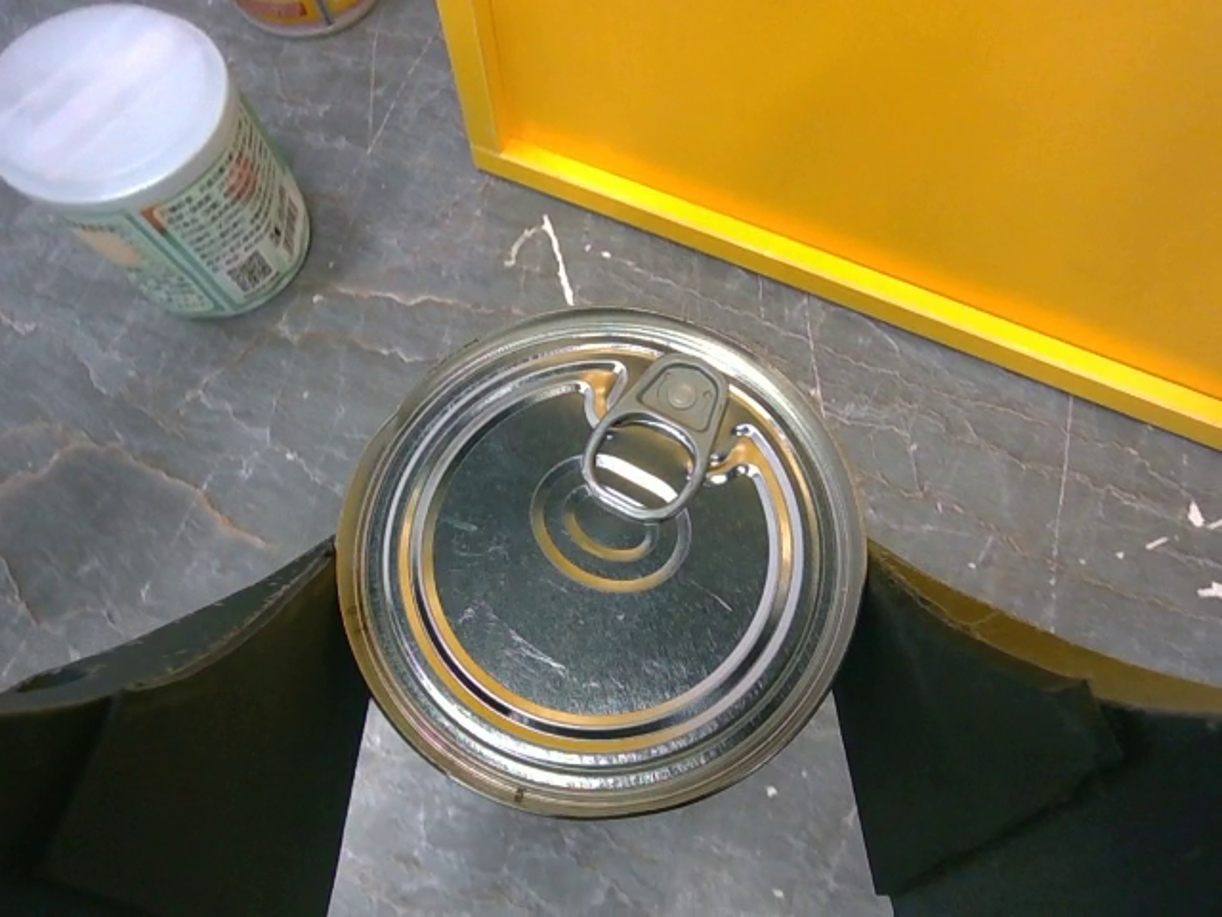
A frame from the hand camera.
Before the grasp: does the tin at 604,535 fit within a 1 inch grip aperture? Reply YES or NO. NO
Distance of the white lid at 111,86 from the lens? Answer in inches. Just the number. 8.1
Give me the depth of the tin at 604,535. Answer in inches. Just the number. 4.7
